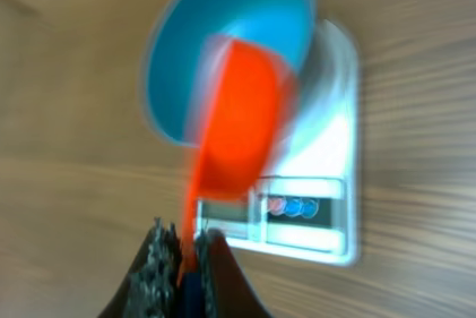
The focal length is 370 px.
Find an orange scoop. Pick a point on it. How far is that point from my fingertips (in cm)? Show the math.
Where the fingertips would meet: at (196, 247), depth: about 9.5 cm
Orange scoop: at (249, 99), depth: about 10.9 cm
Ahead = object depth - fingertip depth = 10.9 - 9.5 = 1.4 cm
Right of the fingertips: about 1.6 cm
Down from the fingertips: about -3.9 cm
Straight-line distance = sqrt(ahead^2 + right^2 + down^2) = sqrt(1.4^2 + 1.6^2 + (-3.9)^2) = 4.4 cm
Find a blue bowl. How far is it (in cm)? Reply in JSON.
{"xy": [247, 1], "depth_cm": 34.4}
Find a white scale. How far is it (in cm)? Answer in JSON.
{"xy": [294, 222], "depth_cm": 29.1}
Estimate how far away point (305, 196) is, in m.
0.289
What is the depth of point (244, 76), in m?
0.110
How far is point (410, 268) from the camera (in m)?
0.245
